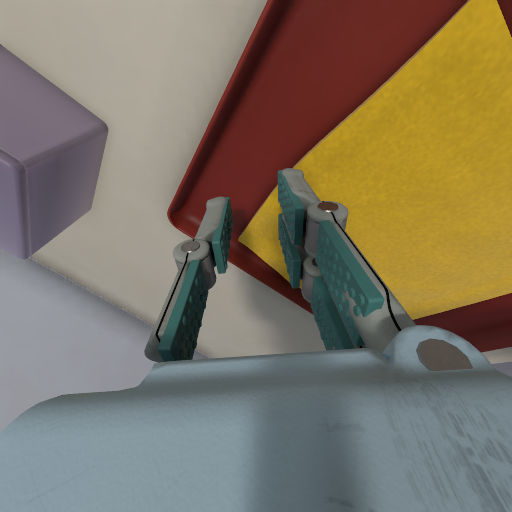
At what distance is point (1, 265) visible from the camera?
0.323 m

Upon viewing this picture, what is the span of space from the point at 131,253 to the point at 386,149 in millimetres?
271

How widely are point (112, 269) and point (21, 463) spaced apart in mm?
327

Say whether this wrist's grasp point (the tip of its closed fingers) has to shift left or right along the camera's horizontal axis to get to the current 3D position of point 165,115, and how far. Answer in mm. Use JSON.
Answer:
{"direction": "left", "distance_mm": 62}

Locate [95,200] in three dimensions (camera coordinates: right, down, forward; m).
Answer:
(-0.157, -0.054, 0.235)

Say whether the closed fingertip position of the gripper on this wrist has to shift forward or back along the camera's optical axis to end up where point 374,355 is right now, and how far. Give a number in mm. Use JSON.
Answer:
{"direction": "back", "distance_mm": 85}

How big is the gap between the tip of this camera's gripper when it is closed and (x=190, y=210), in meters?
0.102

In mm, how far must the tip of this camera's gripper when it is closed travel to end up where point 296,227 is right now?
36

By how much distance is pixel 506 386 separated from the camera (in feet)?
0.112

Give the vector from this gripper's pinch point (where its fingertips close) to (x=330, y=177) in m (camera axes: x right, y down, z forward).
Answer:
(0.049, -0.034, 0.029)

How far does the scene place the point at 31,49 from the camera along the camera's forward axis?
154 mm

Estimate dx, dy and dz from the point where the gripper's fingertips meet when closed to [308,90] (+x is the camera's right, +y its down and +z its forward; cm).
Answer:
(2.9, -7.4, 0.4)

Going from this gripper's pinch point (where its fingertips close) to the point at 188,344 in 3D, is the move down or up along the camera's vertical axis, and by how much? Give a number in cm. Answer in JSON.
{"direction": "down", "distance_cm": 4.4}

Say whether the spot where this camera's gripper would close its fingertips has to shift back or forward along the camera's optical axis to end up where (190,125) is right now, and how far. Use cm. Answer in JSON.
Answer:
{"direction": "forward", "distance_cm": 3.4}

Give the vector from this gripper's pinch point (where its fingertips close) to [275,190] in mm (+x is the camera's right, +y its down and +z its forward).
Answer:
(14, -30, 43)

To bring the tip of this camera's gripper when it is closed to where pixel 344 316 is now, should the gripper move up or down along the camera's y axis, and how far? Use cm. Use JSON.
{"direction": "down", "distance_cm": 3.4}

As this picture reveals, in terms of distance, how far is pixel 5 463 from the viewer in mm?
30

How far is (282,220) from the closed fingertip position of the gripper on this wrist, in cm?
1.8

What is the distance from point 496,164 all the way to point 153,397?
0.626 ft

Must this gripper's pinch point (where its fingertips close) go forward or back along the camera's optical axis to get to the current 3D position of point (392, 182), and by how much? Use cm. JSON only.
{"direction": "forward", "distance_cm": 2.2}
